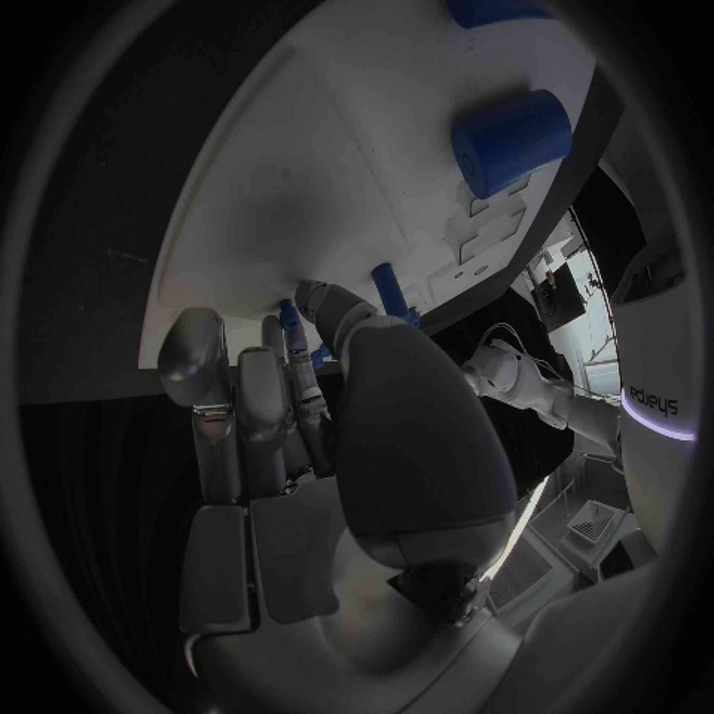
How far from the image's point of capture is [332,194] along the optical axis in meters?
0.07

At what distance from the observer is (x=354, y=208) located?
86 millimetres

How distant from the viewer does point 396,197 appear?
10.2 cm

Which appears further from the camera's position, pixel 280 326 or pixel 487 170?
pixel 280 326

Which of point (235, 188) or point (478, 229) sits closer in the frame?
point (235, 188)

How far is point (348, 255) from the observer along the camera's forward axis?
11.7 centimetres

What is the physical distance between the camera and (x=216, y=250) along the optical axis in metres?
0.07

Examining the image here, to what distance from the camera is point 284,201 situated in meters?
0.07

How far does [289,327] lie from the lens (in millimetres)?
136

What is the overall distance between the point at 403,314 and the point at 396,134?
0.292 feet

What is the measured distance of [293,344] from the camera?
13.5 centimetres

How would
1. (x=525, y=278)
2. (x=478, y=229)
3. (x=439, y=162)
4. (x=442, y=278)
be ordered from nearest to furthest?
(x=439, y=162), (x=478, y=229), (x=442, y=278), (x=525, y=278)

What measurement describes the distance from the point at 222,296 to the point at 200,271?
0.02 m

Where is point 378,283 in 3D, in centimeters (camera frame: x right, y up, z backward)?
(2.0, 4.2, -14.1)

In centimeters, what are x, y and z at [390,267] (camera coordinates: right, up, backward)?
(2.9, 5.2, -14.1)

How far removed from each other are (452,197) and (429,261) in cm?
7.4

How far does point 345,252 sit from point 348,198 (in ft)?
0.11

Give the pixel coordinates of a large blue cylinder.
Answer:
[510, 142]
